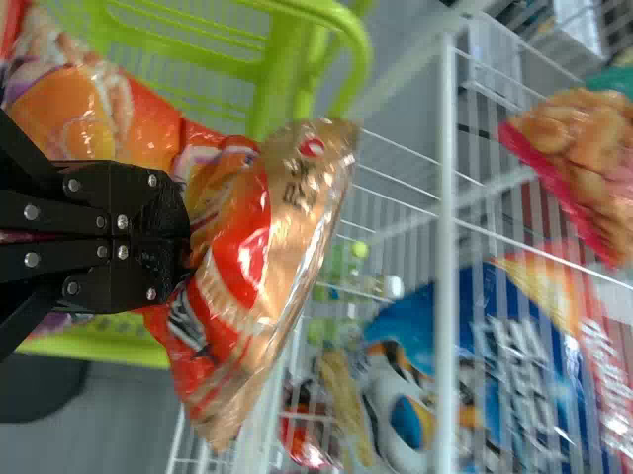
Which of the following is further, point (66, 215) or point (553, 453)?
point (553, 453)

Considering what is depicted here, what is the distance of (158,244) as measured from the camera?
141mm

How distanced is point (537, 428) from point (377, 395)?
0.154m

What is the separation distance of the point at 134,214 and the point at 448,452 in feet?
0.670

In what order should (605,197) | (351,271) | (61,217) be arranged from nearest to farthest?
(61,217) < (605,197) < (351,271)

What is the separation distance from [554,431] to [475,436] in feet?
0.223

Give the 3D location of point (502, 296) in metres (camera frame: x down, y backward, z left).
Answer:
(0.052, -0.325, -0.152)

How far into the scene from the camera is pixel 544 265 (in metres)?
0.318

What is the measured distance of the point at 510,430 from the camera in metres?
0.329

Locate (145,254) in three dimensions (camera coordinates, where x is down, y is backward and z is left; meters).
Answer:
(0.007, -0.135, 0.061)

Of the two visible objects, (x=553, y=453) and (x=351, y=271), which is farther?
(x=351, y=271)

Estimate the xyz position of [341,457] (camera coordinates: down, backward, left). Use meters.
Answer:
(0.277, -0.478, -0.026)

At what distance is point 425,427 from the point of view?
382mm

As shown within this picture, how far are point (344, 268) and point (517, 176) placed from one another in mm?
312

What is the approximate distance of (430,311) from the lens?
0.374m

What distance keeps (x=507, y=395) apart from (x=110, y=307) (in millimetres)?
326

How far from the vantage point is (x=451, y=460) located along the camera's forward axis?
0.215 metres

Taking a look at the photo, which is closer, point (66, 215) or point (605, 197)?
point (66, 215)

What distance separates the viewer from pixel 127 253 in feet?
0.414

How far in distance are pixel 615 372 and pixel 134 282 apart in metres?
0.385

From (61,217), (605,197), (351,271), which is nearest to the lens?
(61,217)

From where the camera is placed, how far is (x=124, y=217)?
0.125 metres

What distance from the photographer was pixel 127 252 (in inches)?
4.97
